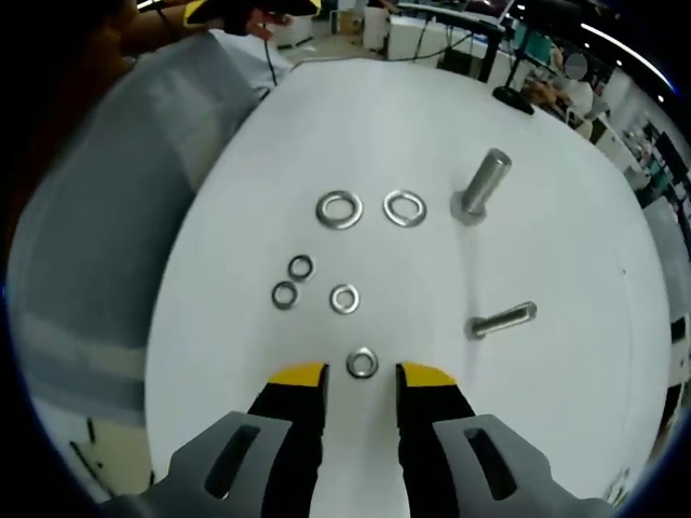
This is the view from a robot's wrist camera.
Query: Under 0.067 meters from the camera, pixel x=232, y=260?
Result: no
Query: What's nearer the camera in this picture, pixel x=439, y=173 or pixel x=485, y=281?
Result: Pixel x=485, y=281 is nearer.
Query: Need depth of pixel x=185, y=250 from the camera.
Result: It's roughly 0.160 meters from the lens.
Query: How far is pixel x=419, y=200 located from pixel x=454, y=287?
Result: They're about 0.077 meters apart.
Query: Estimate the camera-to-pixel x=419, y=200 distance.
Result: Approximately 0.179 meters.
